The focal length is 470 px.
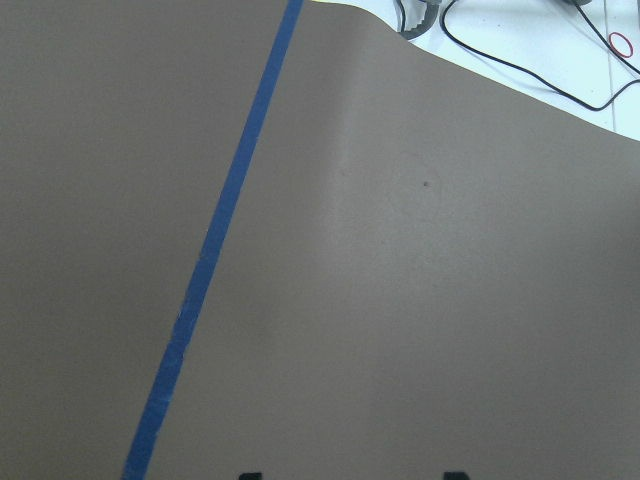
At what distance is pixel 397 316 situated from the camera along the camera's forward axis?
0.275 metres

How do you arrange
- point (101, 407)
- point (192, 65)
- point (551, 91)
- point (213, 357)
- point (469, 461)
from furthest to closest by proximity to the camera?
1. point (551, 91)
2. point (192, 65)
3. point (469, 461)
4. point (213, 357)
5. point (101, 407)

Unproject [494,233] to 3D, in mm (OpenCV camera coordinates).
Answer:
(119, -6, 318)

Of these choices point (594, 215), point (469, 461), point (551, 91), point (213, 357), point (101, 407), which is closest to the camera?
point (101, 407)

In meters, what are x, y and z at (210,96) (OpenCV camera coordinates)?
(-0.068, -0.091, 0.288)

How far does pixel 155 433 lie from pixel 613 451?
0.266 m

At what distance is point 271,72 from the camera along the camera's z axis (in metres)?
0.308

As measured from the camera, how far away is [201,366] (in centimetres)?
23.3

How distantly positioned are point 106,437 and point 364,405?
0.127 m

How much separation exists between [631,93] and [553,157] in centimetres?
35.3

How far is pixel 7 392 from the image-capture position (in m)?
0.205

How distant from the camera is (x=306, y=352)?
0.251 metres

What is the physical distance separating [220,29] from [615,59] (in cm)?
56.5

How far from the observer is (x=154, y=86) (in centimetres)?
27.9

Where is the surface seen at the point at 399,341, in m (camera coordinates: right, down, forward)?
(0.046, 0.057, 0.269)

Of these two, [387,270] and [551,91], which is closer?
[387,270]

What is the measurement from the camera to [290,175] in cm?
28.5

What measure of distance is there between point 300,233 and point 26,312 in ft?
0.471

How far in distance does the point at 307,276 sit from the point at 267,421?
80mm

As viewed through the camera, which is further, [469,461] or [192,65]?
[192,65]

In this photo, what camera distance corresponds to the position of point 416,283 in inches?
11.27

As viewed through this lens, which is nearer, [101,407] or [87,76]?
[101,407]

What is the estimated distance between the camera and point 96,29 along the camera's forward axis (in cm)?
28.0
